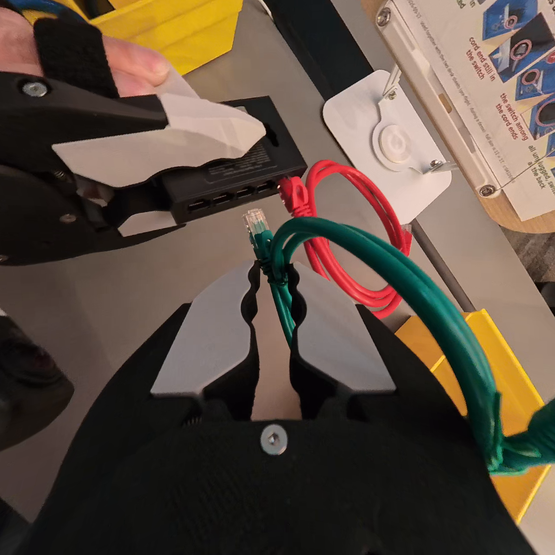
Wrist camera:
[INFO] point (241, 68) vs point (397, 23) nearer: point (397, 23)
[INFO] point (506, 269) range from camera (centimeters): 44
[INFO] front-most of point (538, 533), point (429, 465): point (429, 465)
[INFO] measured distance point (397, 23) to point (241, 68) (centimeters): 20
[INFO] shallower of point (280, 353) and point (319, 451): point (319, 451)
